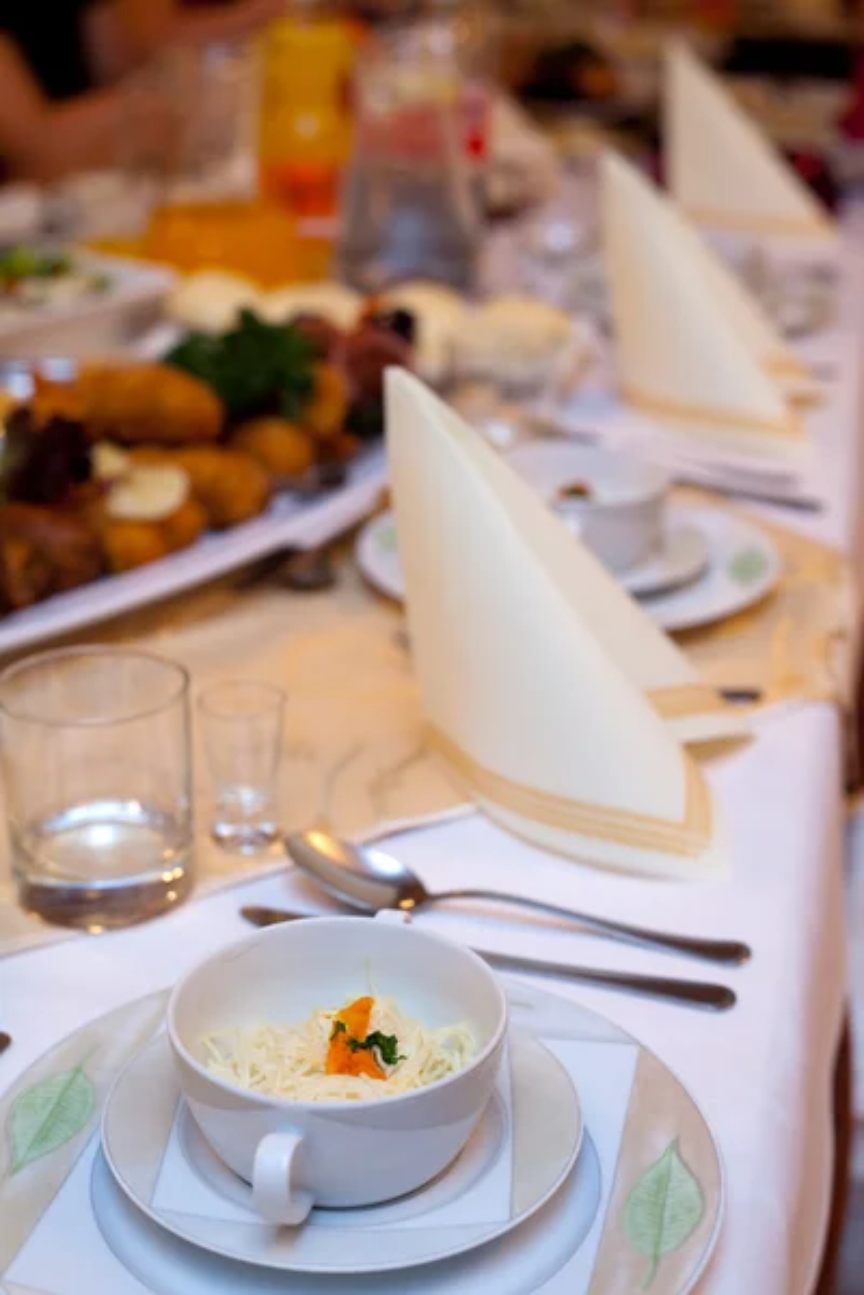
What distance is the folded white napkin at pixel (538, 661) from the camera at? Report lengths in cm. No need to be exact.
roughly 101 centimetres

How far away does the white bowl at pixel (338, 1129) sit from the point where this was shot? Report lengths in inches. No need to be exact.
roughly 30 inches

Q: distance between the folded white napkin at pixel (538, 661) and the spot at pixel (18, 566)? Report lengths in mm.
roughly 263 millimetres

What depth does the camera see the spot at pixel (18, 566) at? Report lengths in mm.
roughly 1135 millimetres

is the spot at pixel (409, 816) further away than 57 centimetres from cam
yes

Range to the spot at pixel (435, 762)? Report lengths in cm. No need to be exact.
roughly 107 centimetres

